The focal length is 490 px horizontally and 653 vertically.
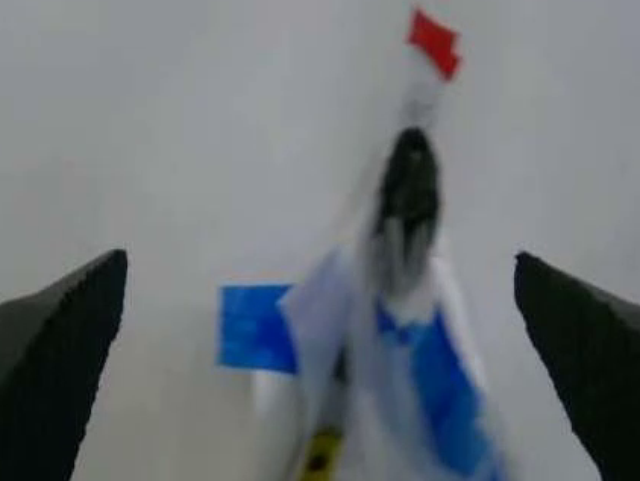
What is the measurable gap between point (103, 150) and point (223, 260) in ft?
0.40

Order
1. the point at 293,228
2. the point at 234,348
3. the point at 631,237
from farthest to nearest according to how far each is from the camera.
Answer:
the point at 631,237
the point at 293,228
the point at 234,348

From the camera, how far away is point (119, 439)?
1.352 feet

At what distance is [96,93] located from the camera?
1.242 feet

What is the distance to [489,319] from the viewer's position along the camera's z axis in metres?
0.55

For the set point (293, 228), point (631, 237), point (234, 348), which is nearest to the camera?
point (234, 348)

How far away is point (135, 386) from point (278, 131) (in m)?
0.21

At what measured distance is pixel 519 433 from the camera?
58.9cm

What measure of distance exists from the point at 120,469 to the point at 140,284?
0.416 feet

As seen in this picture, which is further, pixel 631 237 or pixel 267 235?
pixel 631 237

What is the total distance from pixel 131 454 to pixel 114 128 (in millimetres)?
213

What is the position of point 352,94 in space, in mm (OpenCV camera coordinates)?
(29, -100, 462)

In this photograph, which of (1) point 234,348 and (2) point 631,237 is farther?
(2) point 631,237

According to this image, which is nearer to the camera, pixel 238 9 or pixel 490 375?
pixel 238 9

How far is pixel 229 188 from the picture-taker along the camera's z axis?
42.8cm

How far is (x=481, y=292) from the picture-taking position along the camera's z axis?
54.4 cm

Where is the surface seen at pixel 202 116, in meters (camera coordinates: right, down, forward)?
(-0.100, -0.079, 0.412)

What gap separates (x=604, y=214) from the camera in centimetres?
60.0

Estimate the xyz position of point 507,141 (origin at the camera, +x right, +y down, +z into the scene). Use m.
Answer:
(0.194, -0.076, 0.535)

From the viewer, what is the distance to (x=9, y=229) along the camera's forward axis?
36.5 cm

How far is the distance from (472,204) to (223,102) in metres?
0.27

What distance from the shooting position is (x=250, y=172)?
17.07 inches

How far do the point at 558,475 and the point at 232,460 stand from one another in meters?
0.42
